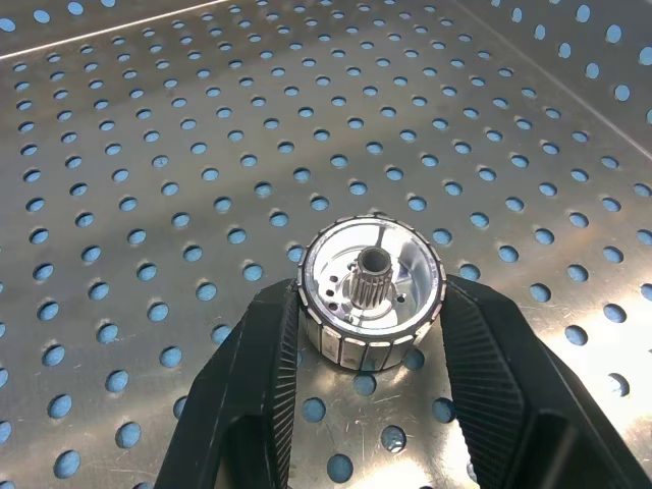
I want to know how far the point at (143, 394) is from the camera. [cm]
The camera is separated from the point at (143, 394) by 11.4 cm.
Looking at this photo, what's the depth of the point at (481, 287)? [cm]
From the viewpoint of this photo, the point at (481, 287) is 8.8 cm away.
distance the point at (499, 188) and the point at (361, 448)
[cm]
The straight-line distance between the point at (499, 188) and the point at (361, 448) is 10.7 cm.
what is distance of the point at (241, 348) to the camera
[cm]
The distance between the lens and the point at (241, 348) is 7.1 cm.
